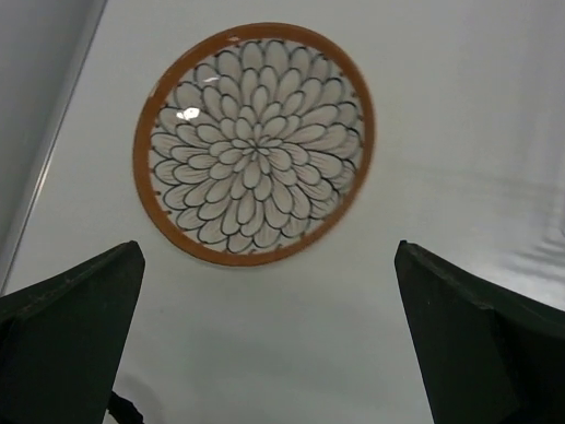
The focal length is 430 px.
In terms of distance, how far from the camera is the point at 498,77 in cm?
32.9

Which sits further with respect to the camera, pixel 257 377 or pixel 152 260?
pixel 152 260

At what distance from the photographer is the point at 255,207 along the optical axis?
1.155 ft

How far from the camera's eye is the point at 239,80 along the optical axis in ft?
1.236

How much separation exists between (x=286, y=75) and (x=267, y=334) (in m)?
0.215

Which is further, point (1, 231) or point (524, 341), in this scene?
point (1, 231)

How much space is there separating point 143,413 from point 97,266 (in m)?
0.277

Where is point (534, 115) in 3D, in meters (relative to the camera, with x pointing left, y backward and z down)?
(-0.190, -0.316, -0.073)

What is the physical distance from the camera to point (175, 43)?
0.421 meters

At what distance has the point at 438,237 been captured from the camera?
0.316 m

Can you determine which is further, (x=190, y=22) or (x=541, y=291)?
(x=190, y=22)

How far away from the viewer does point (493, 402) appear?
0.272 feet

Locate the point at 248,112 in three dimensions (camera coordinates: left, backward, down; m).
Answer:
(0.030, -0.372, -0.087)

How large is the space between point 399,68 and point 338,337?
0.730 feet

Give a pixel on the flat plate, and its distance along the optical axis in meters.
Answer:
(255,145), 0.364 meters

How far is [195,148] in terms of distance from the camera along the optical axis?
378 millimetres

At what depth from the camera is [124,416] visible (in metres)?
0.350

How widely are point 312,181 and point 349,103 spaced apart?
6.8 cm
